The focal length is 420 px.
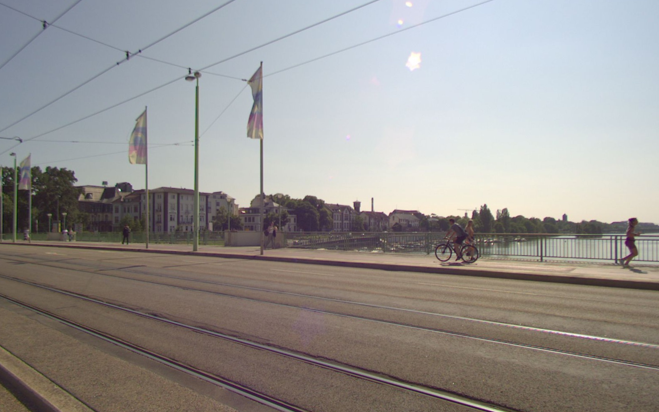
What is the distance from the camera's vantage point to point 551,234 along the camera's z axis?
1750 centimetres

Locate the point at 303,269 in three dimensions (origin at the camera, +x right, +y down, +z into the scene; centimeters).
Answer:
(-101, 240, 1607)

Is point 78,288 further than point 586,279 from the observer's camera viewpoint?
No

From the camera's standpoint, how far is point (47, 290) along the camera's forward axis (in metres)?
9.15

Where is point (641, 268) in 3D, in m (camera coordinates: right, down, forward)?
(10.21, 2.02, 14.18)

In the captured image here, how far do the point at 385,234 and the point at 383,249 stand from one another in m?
0.80

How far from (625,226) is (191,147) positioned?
21692 mm

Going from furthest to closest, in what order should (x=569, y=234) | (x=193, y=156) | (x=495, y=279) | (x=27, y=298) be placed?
1. (x=193, y=156)
2. (x=569, y=234)
3. (x=495, y=279)
4. (x=27, y=298)

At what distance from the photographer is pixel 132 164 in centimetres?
2840

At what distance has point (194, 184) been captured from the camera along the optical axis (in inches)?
992

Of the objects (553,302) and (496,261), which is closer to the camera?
(553,302)

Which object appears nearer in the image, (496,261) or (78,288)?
(78,288)

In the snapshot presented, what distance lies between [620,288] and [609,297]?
7.72 feet

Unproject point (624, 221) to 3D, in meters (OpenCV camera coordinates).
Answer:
(9.89, 0.52, 14.55)

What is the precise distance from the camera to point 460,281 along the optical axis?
12.7 meters

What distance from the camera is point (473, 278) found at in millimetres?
13477

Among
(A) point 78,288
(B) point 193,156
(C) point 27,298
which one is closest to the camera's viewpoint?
(C) point 27,298

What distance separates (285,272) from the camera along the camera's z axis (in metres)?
14.9

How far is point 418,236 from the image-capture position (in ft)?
69.5

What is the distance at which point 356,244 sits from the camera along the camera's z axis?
23.4m

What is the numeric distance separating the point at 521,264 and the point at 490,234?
322 centimetres

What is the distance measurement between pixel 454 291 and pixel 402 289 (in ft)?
4.05

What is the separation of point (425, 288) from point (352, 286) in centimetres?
186
